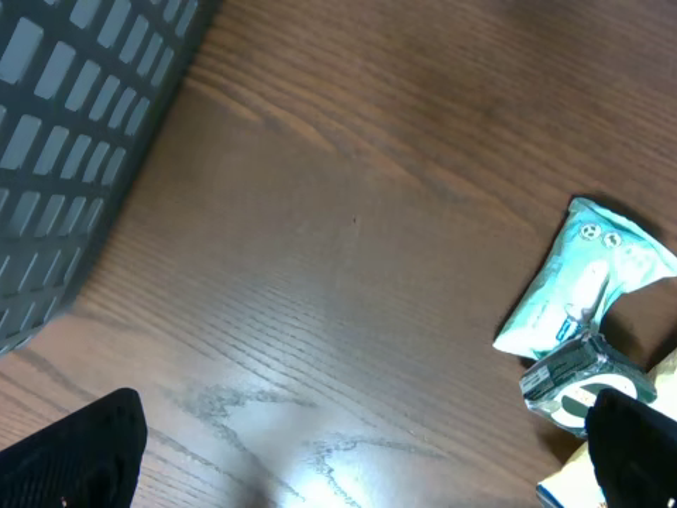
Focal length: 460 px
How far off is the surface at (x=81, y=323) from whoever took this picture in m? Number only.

0.355

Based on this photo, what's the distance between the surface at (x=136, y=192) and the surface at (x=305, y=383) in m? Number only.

0.191

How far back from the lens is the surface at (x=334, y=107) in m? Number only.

0.339

